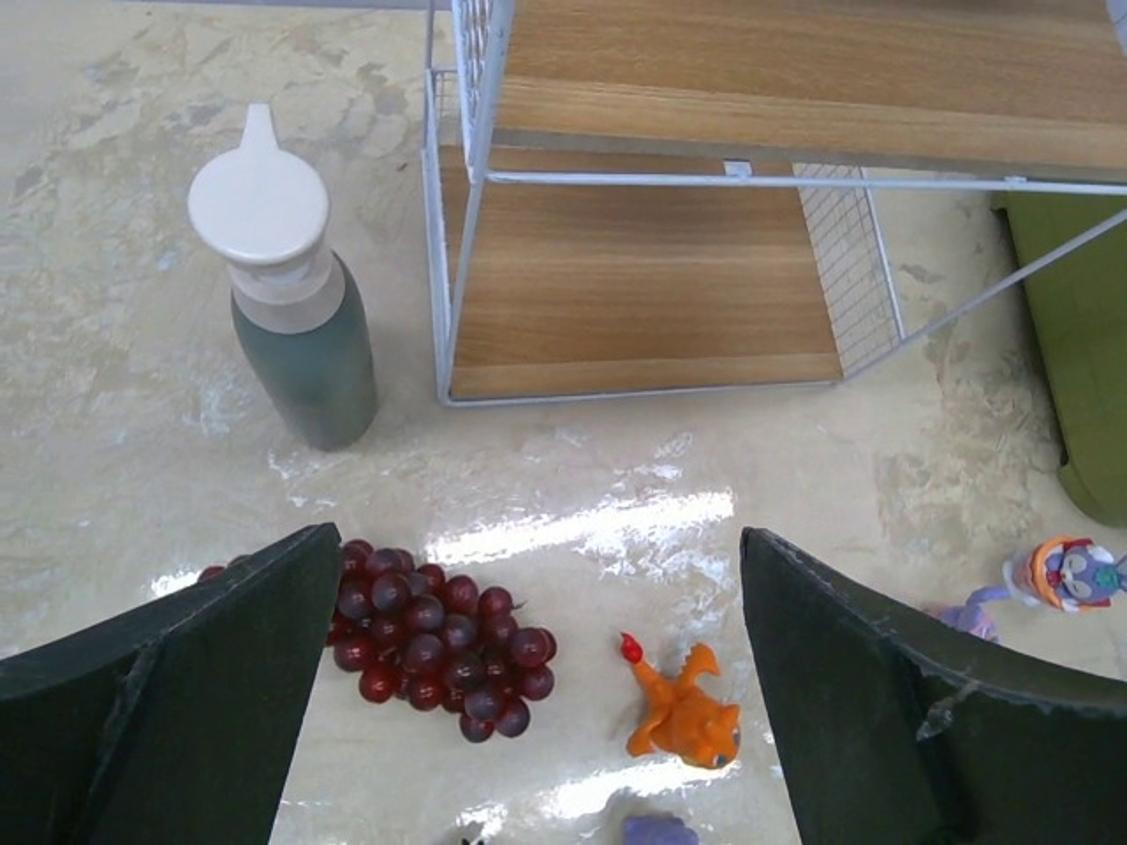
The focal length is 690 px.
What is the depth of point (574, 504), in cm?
45.4
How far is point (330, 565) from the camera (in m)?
0.140
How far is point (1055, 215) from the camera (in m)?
0.539
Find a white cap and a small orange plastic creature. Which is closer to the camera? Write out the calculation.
White cap: pixel (256, 198), depth: about 24.4 cm
Small orange plastic creature: pixel (687, 722), depth: about 38.4 cm
Compare the depths: 24.4 < 38.4
Closer: white cap
